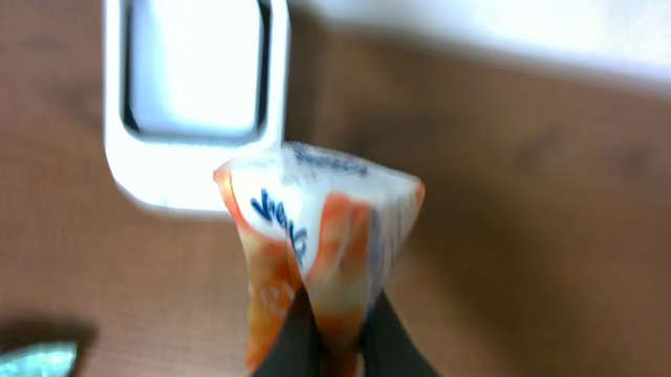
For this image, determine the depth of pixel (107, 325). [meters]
0.205 meters

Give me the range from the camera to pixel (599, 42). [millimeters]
252 millimeters

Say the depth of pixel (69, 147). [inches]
9.0 inches

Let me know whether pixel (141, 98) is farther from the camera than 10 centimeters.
yes

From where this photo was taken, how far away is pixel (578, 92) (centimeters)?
29.5 centimeters

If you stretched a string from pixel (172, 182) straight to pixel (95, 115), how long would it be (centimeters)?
11.4 centimeters

